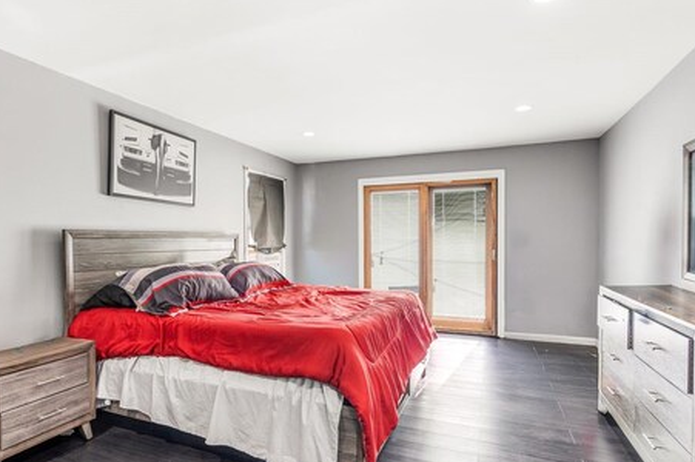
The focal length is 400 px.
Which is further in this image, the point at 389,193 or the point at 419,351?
the point at 389,193

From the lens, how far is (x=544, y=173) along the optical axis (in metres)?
4.83

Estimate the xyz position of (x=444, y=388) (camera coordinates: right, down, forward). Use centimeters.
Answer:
(79, 131, 328)

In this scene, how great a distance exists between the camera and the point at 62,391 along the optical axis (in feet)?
7.24

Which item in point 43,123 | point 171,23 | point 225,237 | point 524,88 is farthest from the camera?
point 225,237

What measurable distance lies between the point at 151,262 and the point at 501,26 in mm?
2973

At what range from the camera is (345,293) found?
11.5 ft

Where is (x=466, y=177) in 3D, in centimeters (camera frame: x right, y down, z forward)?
(147, -65, 512)

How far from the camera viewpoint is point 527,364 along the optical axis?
392cm

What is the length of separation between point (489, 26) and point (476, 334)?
12.5ft

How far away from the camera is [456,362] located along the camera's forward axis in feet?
13.0

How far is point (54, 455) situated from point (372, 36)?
3.03 m

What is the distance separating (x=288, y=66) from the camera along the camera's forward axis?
2.64m

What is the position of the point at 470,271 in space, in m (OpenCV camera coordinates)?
(1.57, 0.54, 5.21)

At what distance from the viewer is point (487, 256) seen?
5118mm

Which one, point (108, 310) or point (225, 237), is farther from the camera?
point (225, 237)

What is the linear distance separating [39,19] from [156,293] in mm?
1654

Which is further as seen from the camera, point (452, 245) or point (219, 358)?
point (452, 245)

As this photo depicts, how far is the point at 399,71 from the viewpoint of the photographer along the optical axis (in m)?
2.76

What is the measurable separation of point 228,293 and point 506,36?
8.46 feet

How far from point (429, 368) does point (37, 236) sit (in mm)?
3330

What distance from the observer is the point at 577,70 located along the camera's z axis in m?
2.82

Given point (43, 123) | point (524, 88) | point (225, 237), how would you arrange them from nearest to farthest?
point (43, 123) → point (524, 88) → point (225, 237)
